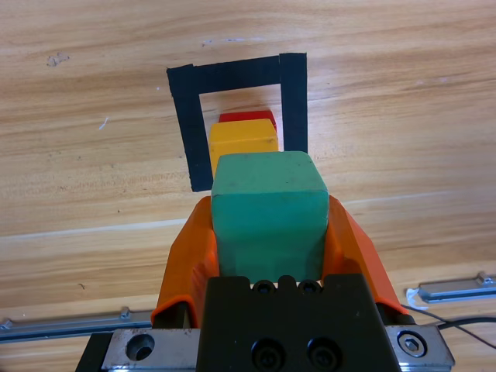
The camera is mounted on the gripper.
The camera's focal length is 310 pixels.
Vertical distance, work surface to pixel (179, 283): 170 mm
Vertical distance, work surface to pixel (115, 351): 192 mm
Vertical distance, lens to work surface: 239 mm
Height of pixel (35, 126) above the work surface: 0 mm
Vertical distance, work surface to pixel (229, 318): 191 mm
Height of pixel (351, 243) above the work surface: 156 mm
